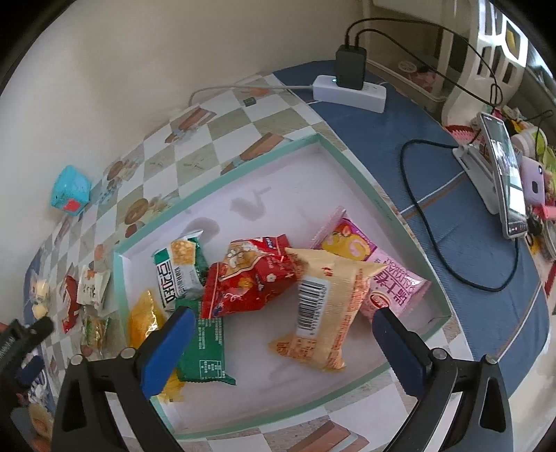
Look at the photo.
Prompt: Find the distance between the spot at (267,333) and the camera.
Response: That's 17.9 centimeters.

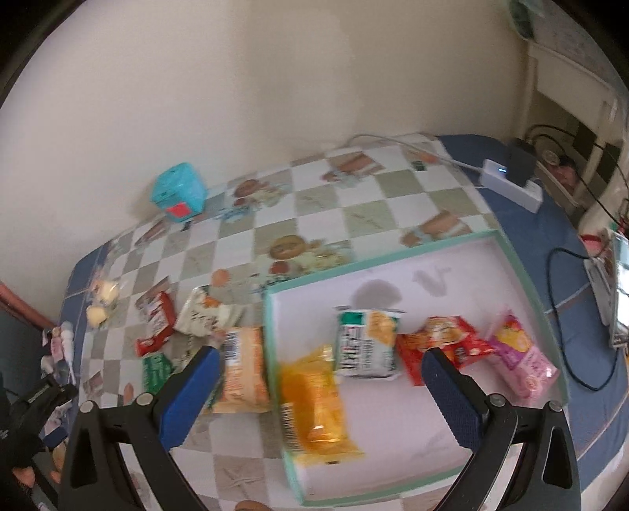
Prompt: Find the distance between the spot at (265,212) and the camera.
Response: That's 36.5 centimeters.

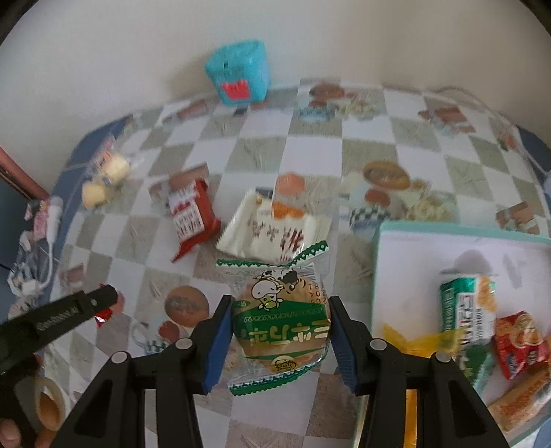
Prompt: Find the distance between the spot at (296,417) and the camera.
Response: That's 13.4 centimeters.

